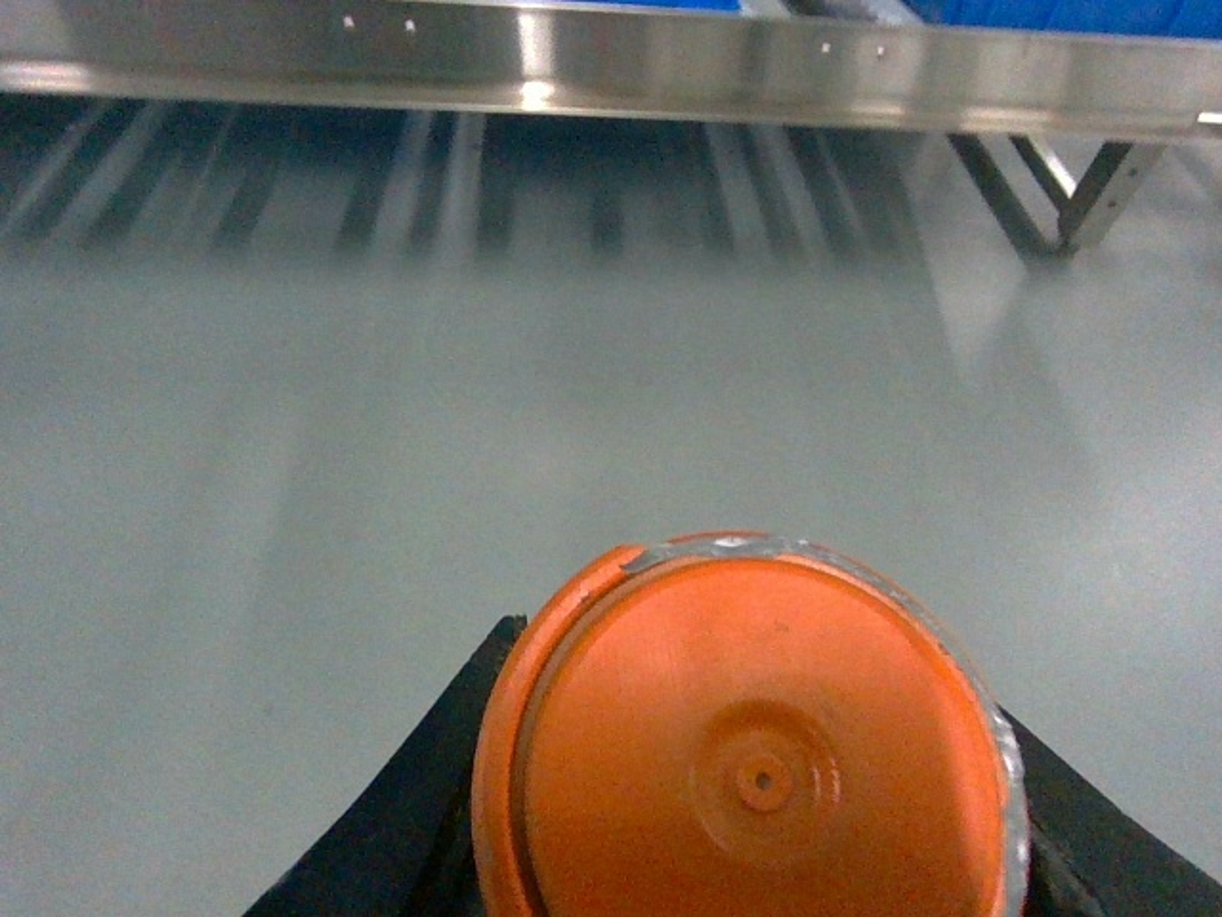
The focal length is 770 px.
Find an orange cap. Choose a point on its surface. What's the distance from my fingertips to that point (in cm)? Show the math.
Where the fingertips would meet: at (690, 650), depth: about 10.1 cm
Orange cap: at (732, 726), depth: about 6.3 cm
Ahead = object depth - fingertip depth = 6.3 - 10.1 = -3.8 cm
Right of the fingertips: about 0.0 cm
Down from the fingertips: about -0.2 cm
Straight-line distance = sqrt(ahead^2 + right^2 + down^2) = sqrt((-3.8)^2 + 0.0^2 + (-0.2)^2) = 3.8 cm
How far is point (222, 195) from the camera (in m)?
1.14
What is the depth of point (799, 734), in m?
0.06
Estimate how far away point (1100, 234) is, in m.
1.19
